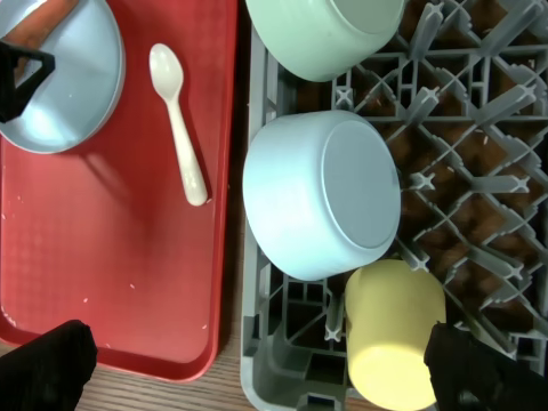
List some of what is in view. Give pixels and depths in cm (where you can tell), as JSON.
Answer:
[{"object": "pale green bowl", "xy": [324, 35], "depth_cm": 22.2}, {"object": "grey dishwasher rack", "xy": [513, 171]}, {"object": "pale blue bowl", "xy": [324, 194], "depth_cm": 20.4}, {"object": "yellow cup", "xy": [393, 332], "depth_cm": 23.1}]

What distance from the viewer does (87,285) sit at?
0.398 m

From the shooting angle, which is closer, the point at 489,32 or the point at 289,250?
the point at 289,250

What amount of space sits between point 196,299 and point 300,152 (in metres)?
0.223

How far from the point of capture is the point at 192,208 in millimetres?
365

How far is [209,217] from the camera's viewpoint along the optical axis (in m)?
0.362

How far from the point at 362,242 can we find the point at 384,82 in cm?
14.3

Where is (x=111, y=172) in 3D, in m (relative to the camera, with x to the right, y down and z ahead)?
(-0.173, -0.034, 0.384)

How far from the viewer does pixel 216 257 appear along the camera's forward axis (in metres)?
0.359

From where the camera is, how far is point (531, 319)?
298 millimetres

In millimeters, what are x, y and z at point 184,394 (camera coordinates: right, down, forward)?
(-94, 197, 380)

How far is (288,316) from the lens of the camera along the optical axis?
336 millimetres

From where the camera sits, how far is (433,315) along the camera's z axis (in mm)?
248

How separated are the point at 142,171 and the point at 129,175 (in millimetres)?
15

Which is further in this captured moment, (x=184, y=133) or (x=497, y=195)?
(x=184, y=133)

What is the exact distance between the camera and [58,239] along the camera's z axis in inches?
15.90

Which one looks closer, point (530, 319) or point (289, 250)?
point (289, 250)

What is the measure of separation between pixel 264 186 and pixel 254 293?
0.081 meters
